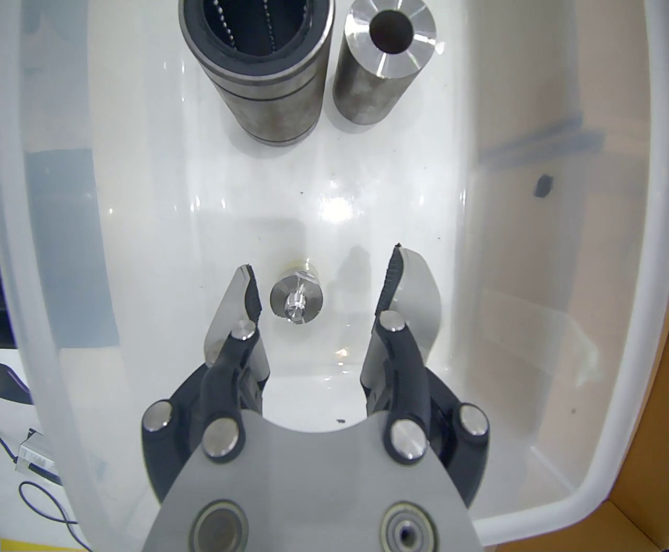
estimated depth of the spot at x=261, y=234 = 16 centimetres
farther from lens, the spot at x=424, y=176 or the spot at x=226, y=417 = the spot at x=424, y=176
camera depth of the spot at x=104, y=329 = 16 centimetres
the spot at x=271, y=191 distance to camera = 15 centimetres
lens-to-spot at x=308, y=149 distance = 15 centimetres
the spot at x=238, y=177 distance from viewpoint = 15 centimetres
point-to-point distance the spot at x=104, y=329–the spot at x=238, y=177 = 13 centimetres
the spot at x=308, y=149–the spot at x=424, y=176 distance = 7 centimetres
